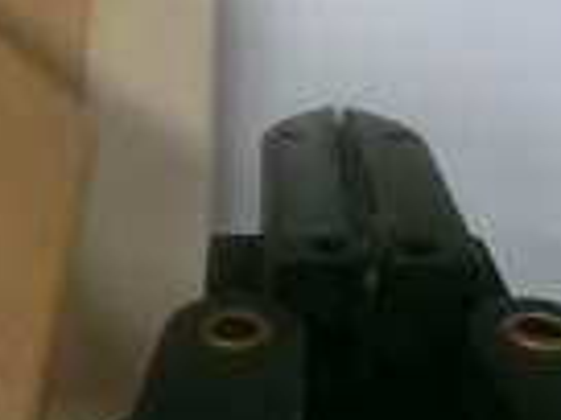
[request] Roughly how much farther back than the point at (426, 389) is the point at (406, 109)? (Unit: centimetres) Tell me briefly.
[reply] Close to 9.1 centimeters.
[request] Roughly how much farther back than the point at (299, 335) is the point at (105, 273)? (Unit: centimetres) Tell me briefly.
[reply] Close to 8.2 centimeters.
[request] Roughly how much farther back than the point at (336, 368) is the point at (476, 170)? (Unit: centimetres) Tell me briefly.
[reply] Close to 8.6 centimeters.
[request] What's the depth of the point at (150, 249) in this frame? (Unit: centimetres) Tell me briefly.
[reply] Roughly 15.6 centimeters from the viewpoint.
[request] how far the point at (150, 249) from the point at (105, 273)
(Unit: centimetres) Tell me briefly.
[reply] About 0.9 centimeters.
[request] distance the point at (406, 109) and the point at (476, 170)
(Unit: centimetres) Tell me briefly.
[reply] 1.8 centimeters
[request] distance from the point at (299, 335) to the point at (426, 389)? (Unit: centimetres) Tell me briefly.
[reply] About 1.6 centimeters, straight-line.
